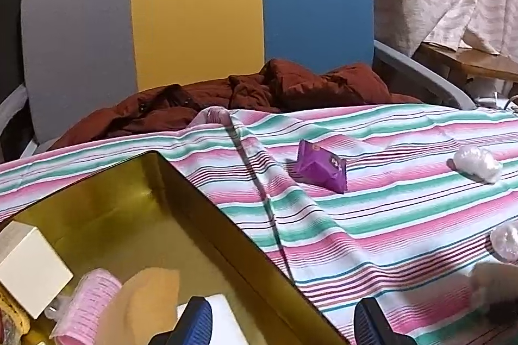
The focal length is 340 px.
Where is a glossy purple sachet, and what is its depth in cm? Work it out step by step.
Pixel: (318, 167)
Edge pixels: (298, 157), (346, 178)
Size in pixels = √((346 − 298)² + (178 − 157)²) = 52 px
Actual size ≈ 6.0 cm
Distance = focal length × actual size / size in pixels = 340 × 6.0 / 52 = 39.2 cm
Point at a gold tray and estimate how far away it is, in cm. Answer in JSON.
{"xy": [133, 215], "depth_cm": 32.7}
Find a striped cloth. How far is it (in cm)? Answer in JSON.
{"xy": [405, 236], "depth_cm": 32.5}
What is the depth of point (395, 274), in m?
0.28
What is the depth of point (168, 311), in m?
0.18
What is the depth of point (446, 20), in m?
0.96
